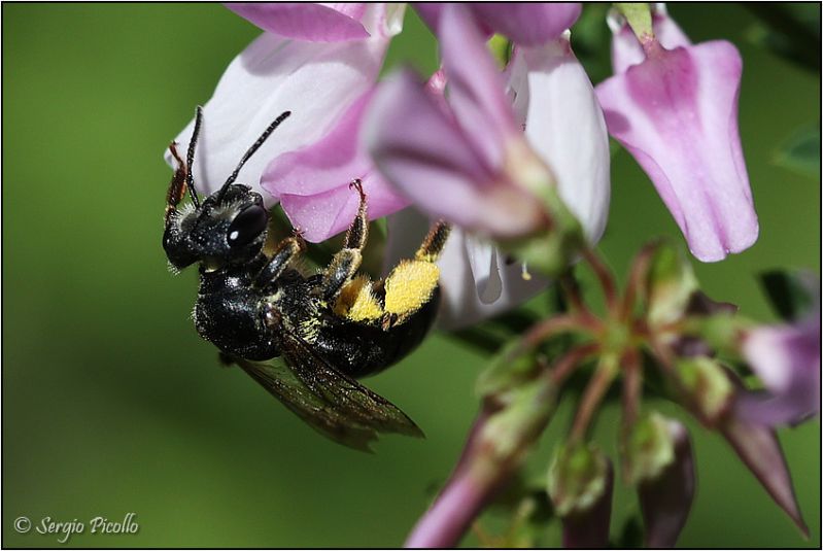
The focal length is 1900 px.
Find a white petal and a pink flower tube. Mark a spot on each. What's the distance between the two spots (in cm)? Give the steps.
White petal: pixel (279, 93), depth ≈ 7.3 cm
Pink flower tube: pixel (687, 136), depth ≈ 7.0 cm
Difference across the image ≈ 1.5 cm
Depth difference = 7.3 − 7.0 = 0.3 cm
Total distance = √(difference across the image² + depth difference²) = √(1.5² + 0.3²) = 1.5 cm
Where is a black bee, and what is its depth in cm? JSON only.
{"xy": [299, 303], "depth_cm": 7.9}
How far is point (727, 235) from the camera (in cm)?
6.8
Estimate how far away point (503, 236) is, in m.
0.057
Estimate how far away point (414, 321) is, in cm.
7.9
